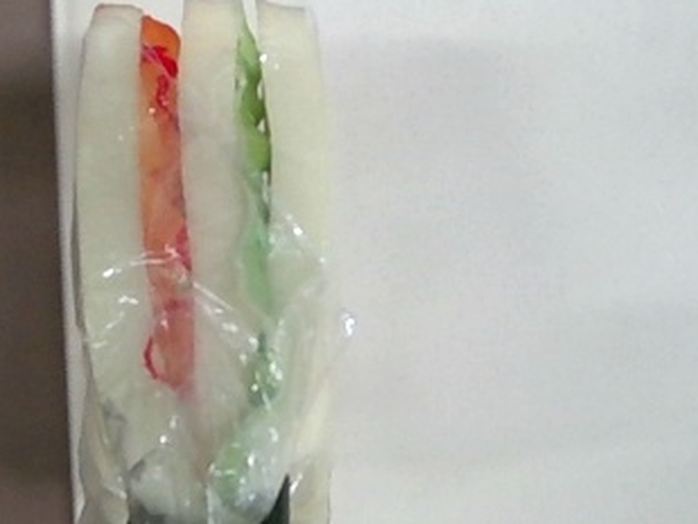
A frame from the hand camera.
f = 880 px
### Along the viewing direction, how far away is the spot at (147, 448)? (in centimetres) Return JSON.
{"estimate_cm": 13.0}

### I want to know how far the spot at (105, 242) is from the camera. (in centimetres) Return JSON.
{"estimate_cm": 13.8}

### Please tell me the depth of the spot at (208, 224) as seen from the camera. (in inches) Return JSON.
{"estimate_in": 5.5}

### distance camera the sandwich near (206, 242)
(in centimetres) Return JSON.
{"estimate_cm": 14.0}

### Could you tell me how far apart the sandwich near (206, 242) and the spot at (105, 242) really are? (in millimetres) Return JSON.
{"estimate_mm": 16}

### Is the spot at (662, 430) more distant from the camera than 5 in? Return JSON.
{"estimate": true}

